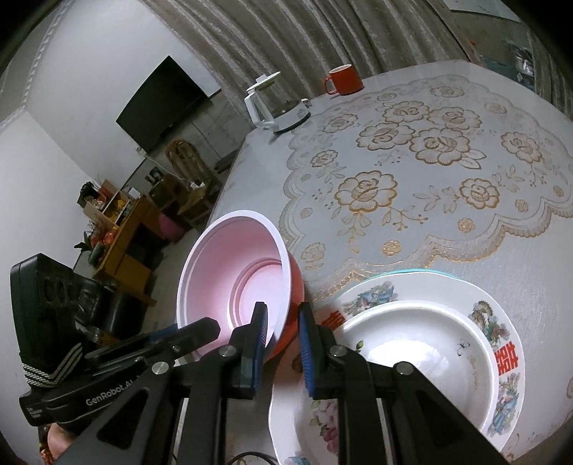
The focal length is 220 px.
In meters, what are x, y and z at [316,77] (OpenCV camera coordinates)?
(0.273, -1.361, 1.332)

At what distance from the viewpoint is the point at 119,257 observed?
2.019 metres

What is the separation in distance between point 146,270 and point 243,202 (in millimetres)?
2511

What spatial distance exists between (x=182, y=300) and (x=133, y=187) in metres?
3.073

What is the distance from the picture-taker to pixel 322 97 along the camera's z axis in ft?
2.046

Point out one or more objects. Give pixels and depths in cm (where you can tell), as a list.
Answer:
- pink bowl (233, 275): 19.0 cm
- table (537, 258)
- white plate (423, 343): 13.2 cm
- flowered plate (501, 333)

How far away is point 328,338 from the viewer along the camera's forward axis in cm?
8.9

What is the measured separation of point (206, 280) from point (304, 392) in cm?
12.6

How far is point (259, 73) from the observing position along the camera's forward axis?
4.480ft

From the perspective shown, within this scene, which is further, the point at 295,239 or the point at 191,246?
the point at 191,246

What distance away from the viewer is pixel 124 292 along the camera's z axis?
199.4cm

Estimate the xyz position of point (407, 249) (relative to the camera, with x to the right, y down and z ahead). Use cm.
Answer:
(13.1, 0.0, 20.4)

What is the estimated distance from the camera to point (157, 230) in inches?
102.95

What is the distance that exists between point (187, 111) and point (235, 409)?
88.54 inches

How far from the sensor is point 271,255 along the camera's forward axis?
0.170 meters

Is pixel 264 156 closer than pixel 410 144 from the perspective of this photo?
No

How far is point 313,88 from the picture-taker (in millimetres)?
1409

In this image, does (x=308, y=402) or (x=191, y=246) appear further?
(x=191, y=246)
